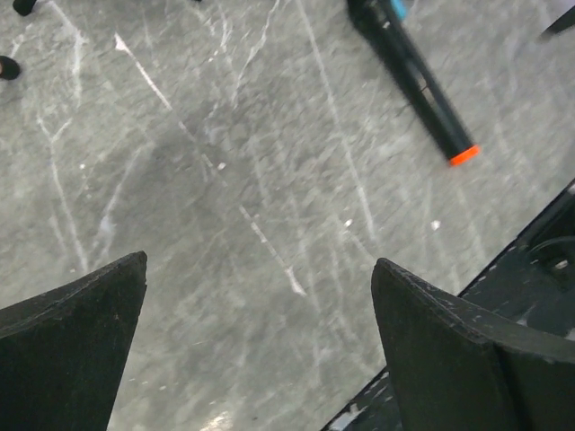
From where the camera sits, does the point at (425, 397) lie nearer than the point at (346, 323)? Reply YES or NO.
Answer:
YES
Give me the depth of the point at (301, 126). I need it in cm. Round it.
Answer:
42 centimetres
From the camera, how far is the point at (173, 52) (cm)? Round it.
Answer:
40 centimetres
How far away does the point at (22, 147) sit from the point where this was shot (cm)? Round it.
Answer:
34 centimetres
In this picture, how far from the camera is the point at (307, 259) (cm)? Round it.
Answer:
39 centimetres
